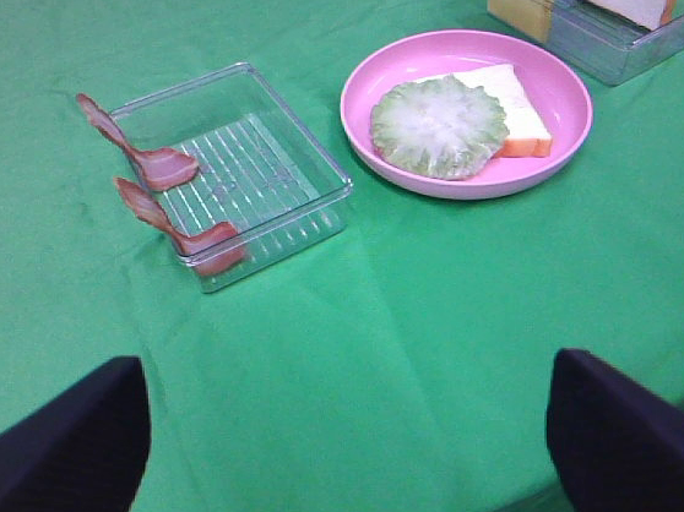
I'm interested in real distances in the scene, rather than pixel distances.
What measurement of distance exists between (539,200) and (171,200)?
0.30 meters

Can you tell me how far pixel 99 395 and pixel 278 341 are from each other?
12.32 inches

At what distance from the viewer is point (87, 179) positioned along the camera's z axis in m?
0.52

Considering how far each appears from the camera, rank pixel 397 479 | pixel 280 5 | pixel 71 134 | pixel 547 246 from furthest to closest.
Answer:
pixel 280 5 → pixel 71 134 → pixel 547 246 → pixel 397 479

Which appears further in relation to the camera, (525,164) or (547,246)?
(525,164)

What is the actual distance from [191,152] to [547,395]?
0.35 meters

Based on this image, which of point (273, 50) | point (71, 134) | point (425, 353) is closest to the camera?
point (425, 353)

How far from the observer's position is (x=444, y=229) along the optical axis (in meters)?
0.46

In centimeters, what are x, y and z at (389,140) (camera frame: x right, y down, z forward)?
(3.9, -9.6, 49.7)

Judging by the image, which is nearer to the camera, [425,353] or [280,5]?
[425,353]

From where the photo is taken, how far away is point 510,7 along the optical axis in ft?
2.01

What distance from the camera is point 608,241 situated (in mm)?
446

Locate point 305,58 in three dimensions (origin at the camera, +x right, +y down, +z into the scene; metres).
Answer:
(-0.037, -0.204, 0.618)

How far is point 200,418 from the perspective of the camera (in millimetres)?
380

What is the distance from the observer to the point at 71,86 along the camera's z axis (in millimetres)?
611

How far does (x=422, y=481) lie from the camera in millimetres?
349

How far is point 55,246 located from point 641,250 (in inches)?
17.38

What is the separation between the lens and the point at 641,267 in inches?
16.95

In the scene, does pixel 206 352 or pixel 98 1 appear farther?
pixel 98 1

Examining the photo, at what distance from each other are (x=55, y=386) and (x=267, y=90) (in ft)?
0.91

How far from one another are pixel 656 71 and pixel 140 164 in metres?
0.48

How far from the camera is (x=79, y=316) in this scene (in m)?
0.43

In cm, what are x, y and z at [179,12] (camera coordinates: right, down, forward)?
(-18.6, -27.9, 69.0)
